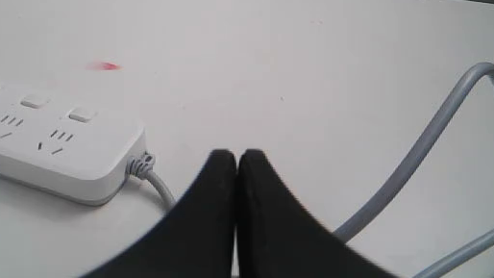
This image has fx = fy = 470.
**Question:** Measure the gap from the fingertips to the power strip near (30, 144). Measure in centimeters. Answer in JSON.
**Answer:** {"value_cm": 25.4}

